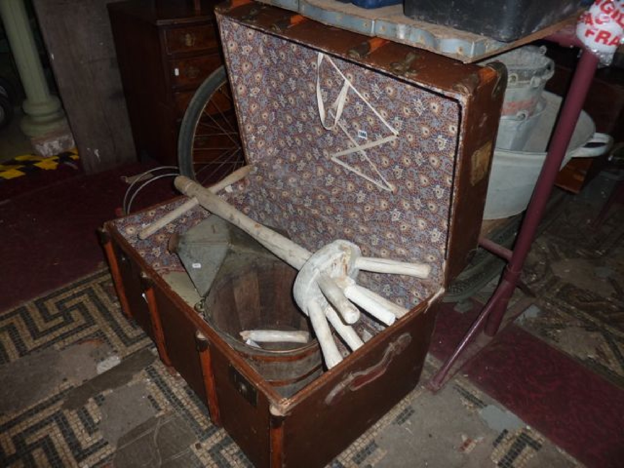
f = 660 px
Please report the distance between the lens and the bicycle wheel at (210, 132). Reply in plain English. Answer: 2.6 m.
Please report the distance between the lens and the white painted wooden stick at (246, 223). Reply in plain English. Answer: 1.7 m.
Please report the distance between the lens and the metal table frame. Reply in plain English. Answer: 1.6 m.
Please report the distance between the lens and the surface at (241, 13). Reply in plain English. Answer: 1.6 m.
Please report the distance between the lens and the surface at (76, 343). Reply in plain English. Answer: 1.9 m.
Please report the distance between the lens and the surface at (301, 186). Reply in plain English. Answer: 1.9 m.
